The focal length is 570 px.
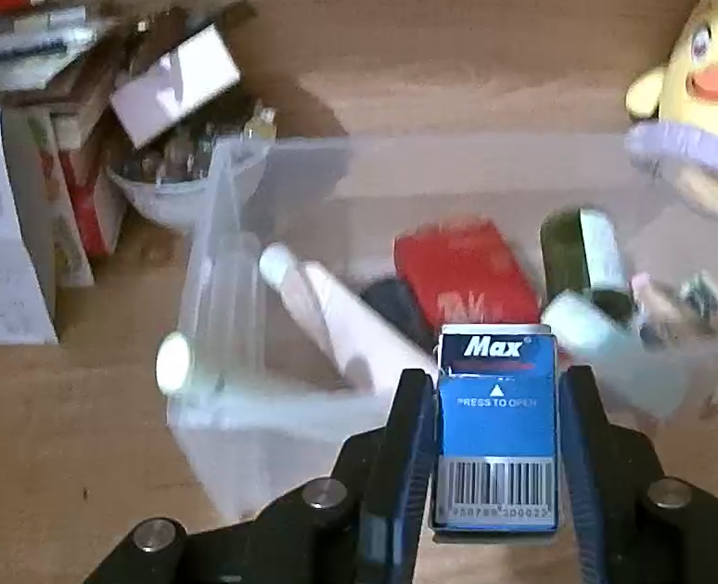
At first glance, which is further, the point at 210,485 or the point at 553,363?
the point at 210,485

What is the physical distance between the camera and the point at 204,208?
0.767 feet

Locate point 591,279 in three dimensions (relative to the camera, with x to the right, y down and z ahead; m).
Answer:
(0.107, -0.005, 0.248)

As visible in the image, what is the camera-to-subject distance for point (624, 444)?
86mm

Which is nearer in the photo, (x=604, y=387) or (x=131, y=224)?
(x=604, y=387)

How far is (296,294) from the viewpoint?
0.913 feet

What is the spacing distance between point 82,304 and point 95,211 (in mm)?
54

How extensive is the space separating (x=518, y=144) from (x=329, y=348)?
14.6cm

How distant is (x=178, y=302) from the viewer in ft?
1.010

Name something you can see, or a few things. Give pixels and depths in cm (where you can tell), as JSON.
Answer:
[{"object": "red packet", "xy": [466, 268], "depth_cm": 27.7}, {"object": "clear plastic bin", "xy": [220, 274]}, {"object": "dark bottle", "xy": [582, 246], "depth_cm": 25.9}]

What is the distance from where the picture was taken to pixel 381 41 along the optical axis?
14.27 inches

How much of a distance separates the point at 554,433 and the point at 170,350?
0.106 m

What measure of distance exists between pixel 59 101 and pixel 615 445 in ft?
0.922

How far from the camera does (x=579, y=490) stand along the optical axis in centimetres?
8.5

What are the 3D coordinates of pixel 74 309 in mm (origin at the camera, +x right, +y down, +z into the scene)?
(-167, 13, 302)

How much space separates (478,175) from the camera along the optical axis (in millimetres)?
300

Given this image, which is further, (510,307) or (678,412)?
(510,307)

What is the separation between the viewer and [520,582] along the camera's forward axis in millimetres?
190
